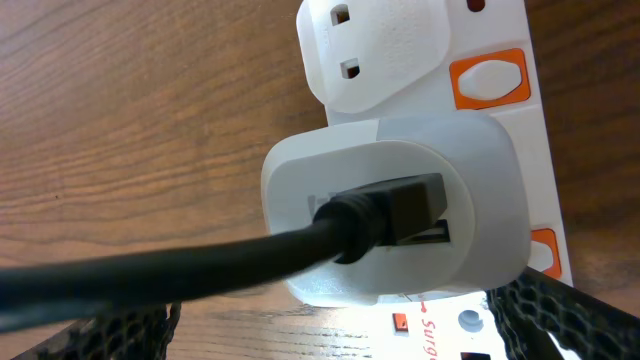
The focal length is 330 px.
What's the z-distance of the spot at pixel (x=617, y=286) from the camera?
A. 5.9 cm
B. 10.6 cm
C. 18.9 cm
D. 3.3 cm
B

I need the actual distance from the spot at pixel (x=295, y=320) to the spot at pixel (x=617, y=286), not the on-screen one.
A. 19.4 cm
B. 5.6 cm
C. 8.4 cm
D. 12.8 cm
D

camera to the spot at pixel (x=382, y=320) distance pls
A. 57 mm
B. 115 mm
B

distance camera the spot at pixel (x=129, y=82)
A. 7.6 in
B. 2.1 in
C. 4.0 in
A

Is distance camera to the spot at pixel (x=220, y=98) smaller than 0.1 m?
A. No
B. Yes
A

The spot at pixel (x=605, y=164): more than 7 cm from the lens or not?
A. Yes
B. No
A

